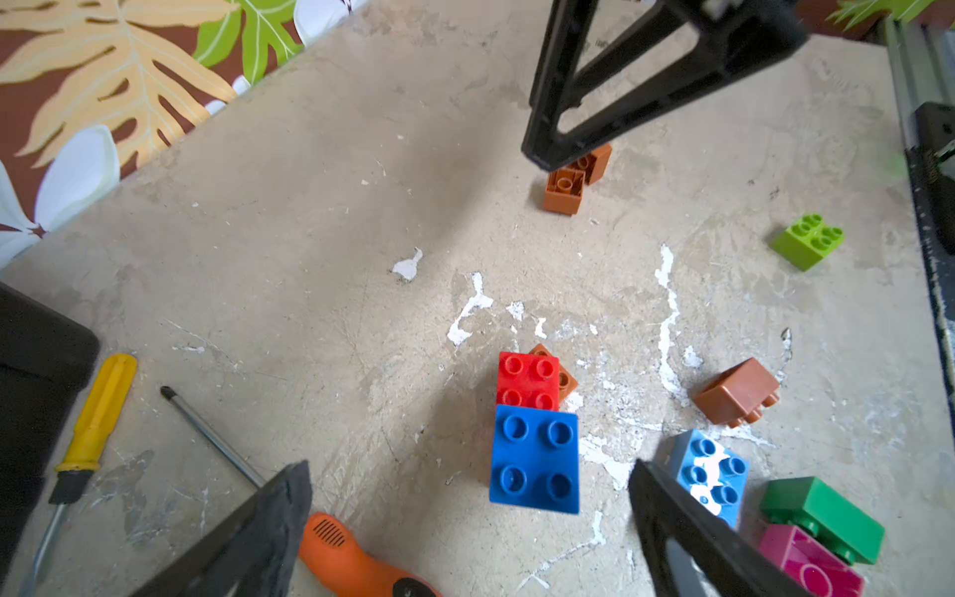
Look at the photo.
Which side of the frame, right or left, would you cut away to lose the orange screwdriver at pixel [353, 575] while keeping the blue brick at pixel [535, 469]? left
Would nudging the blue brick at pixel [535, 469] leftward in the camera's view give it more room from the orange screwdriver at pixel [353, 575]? no
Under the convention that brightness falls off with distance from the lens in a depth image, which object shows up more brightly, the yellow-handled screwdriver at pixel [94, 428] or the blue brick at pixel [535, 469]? the blue brick
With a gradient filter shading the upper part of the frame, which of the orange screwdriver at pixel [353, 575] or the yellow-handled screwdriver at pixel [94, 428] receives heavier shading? the yellow-handled screwdriver
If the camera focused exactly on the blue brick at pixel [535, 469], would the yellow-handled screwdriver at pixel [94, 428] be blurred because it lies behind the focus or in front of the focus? behind the focus
